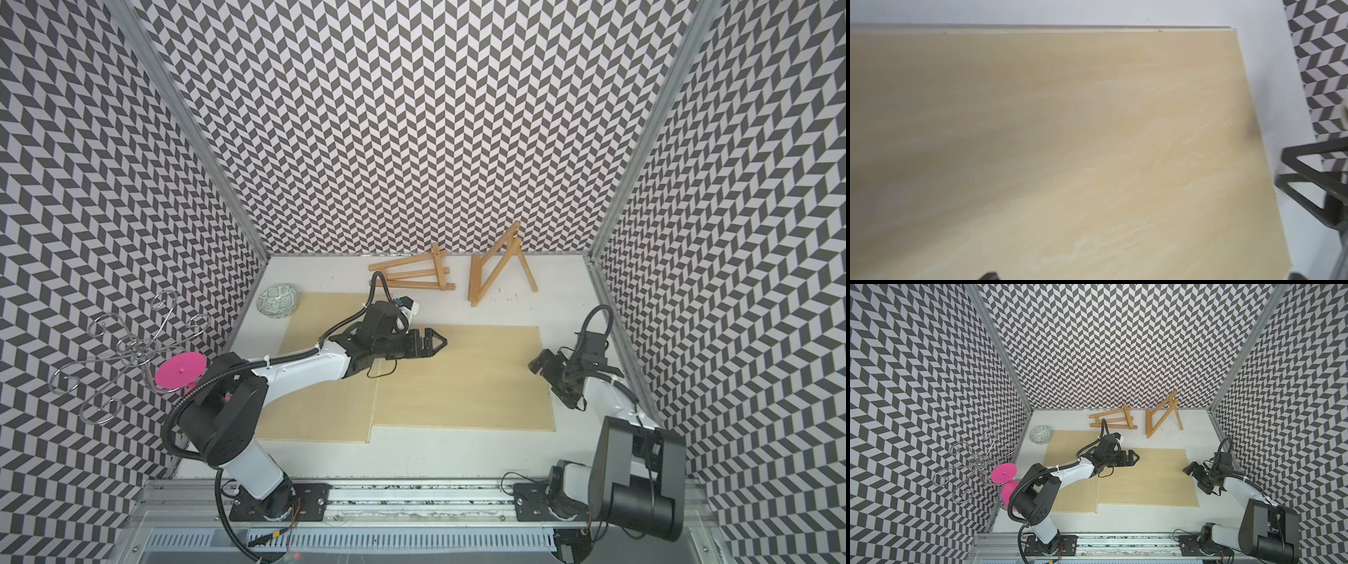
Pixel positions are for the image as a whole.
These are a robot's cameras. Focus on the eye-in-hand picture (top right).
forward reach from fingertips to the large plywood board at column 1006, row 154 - 8.1 cm
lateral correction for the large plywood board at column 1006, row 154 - left
